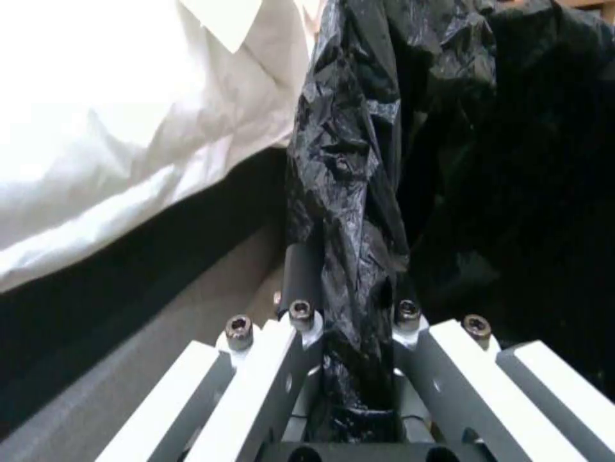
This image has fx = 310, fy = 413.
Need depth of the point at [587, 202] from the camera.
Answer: approximately 18.8 centimetres
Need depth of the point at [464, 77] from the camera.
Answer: approximately 14.7 centimetres
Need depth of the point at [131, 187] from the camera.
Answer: approximately 33.5 centimetres
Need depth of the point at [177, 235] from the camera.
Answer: approximately 44.4 centimetres
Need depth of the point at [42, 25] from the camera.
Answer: approximately 25.9 centimetres
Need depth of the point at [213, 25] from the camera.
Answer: approximately 30.1 centimetres
